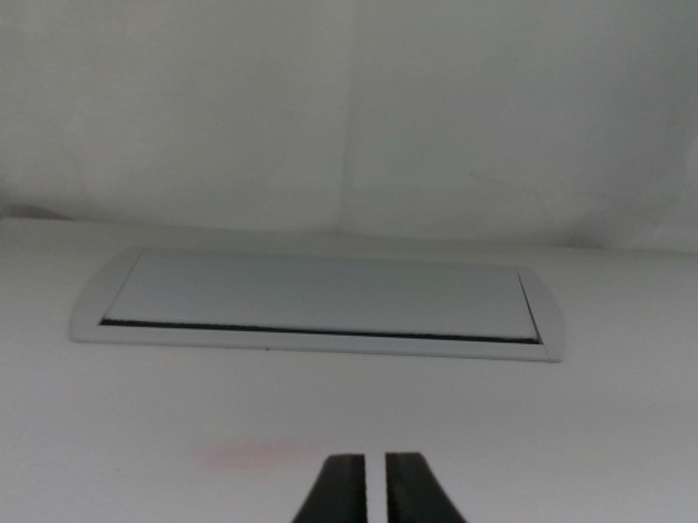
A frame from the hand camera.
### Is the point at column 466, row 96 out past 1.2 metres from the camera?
nope

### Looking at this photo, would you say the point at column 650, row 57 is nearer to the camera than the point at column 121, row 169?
yep

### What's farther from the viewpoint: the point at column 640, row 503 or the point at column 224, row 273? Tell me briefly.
the point at column 224, row 273

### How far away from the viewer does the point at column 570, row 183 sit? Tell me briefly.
About 0.537 metres from the camera.

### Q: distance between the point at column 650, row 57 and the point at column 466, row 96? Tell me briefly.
Roughly 0.137 metres in a straight line.

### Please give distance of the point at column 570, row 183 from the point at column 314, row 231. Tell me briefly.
They're about 0.219 metres apart.

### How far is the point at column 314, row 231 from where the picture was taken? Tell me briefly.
Close to 0.568 metres.

